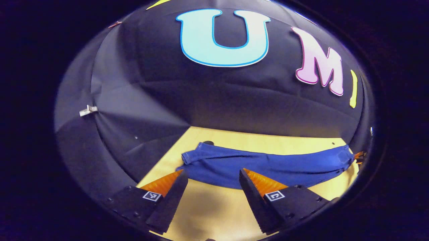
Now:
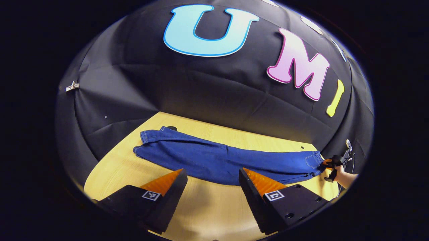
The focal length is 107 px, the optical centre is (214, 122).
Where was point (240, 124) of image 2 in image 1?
[275, 130]
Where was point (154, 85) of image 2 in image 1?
[182, 101]
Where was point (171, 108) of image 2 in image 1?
[203, 122]
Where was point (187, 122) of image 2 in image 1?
[222, 134]
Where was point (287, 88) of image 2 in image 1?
[315, 88]
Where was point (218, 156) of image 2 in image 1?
[260, 166]
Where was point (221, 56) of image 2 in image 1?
[250, 65]
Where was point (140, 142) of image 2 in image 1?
[180, 162]
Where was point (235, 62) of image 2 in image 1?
[264, 69]
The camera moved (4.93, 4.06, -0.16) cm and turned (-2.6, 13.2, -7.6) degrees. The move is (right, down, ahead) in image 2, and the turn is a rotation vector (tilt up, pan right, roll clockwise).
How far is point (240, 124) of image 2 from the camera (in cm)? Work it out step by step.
Same point in image 1: (275, 130)
Lens distortion: too large to triangulate
Depth by eye ≈ 52.4 cm
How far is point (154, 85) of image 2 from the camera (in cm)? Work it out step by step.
Same point in image 1: (182, 101)
Lens distortion: too large to triangulate
Depth by eye ≈ 40.4 cm
